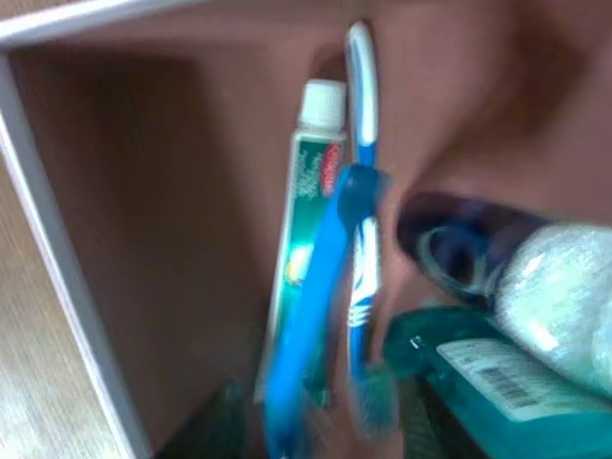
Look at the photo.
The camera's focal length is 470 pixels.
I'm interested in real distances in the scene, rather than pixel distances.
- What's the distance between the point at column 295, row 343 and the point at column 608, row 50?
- 16.6 cm
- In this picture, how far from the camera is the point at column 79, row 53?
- 14.0 cm
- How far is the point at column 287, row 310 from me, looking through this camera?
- 21.4 cm
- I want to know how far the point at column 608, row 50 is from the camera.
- 16.6 cm
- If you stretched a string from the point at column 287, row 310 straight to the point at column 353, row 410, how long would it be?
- 6.6 cm
